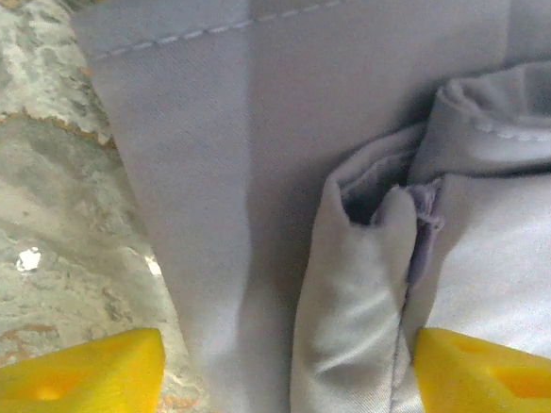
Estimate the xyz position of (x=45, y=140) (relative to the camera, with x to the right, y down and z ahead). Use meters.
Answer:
(-0.046, -0.013, 0.074)

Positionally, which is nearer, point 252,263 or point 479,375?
point 479,375

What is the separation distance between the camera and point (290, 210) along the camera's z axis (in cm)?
9.0

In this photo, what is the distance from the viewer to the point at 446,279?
0.310ft

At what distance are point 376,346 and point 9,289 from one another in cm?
8.9

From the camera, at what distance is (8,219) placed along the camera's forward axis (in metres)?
0.079

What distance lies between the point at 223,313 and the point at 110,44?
65 millimetres

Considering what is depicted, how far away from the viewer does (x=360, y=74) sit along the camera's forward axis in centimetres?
8.2

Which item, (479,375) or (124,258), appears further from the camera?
(124,258)

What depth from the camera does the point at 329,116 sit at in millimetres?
83

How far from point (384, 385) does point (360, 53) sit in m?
0.086

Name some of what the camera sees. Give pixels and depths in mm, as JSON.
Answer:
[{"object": "skirt", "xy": [354, 294], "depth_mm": 83}]

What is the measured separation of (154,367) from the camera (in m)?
0.088

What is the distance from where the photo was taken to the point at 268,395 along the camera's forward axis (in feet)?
0.365

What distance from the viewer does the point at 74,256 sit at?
86 mm

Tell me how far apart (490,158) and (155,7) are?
0.077 meters

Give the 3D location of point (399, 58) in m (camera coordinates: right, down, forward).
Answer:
(0.028, -0.034, 0.083)
